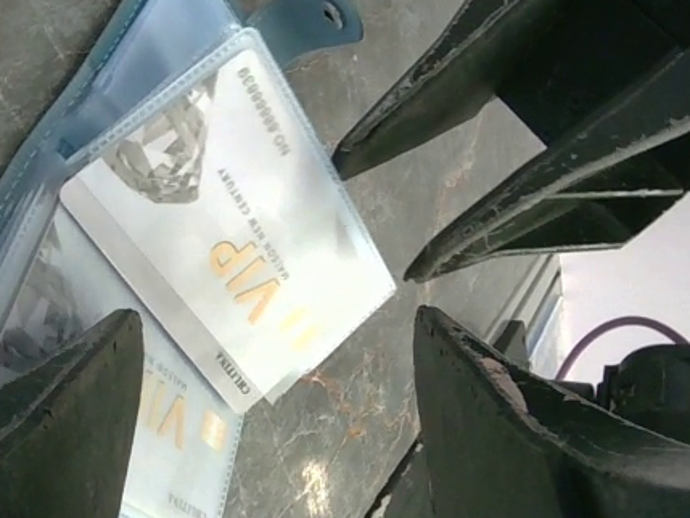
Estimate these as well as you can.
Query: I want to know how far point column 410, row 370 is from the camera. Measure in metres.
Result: 0.36
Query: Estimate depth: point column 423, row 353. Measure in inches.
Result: 5
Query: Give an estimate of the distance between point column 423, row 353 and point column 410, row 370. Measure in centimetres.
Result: 22
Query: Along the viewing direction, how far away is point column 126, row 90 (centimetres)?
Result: 16
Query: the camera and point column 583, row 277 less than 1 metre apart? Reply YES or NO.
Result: YES.
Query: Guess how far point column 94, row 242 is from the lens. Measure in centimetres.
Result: 15
